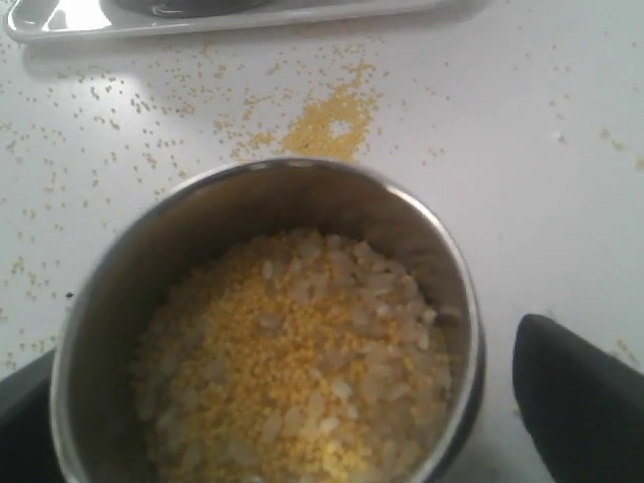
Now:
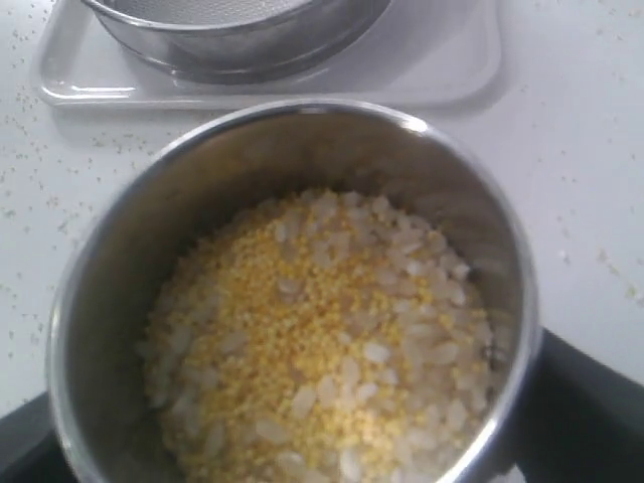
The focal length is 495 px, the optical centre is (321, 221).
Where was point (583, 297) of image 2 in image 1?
[576, 158]
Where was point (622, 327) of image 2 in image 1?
[627, 182]
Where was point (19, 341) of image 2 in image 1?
out of view
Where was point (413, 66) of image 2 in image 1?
out of view
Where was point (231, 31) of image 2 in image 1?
out of view
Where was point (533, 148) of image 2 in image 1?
[508, 33]
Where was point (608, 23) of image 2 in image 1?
out of view
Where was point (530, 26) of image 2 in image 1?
out of view
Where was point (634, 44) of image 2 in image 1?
out of view
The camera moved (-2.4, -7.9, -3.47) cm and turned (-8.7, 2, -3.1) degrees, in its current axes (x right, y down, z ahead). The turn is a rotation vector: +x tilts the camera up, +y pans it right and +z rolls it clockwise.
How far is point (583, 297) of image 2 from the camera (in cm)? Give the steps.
Match in image 1: (576, 158)
Lens distortion: small
Corrected for the turn = (576, 158) rotated by (8.7, -2, 3.1) degrees = (567, 95)
Disparity in y = 95 - 297 = -202 px
Pixels from centre = 95 - 221 = -126 px
Depth = (focal length × move down - pixels from centre × move ahead) / disparity = (495 × (-7.9) - (-126) × (-3.47)) / (-202) = (-3910.5 - 437.22) / (-202) = -4347.72 / (-202) = 21.5 cm
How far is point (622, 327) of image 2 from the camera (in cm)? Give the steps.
Match in image 1: (627, 182)
Lens distortion: small
Corrected for the turn = (627, 182) rotated by (8.7, -2, 3.1) degrees = (613, 123)
Disparity in y = 123 - 327 = -204 px
Pixels from centre = 123 - 221 = -98 px
Depth = (focal length × move down - pixels from centre × move ahead) / disparity = (495 × (-7.9) - (-98) × (-3.47)) / (-204) = (-3910.5 - 340.06) / (-204) = -4250.56 / (-204) = 20.8 cm
